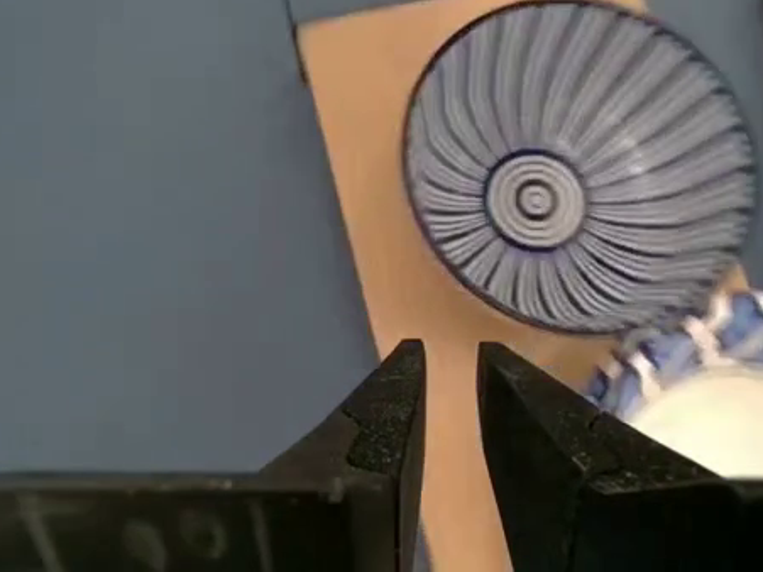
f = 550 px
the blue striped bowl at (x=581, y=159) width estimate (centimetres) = 11.8
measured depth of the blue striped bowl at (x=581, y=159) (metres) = 0.228
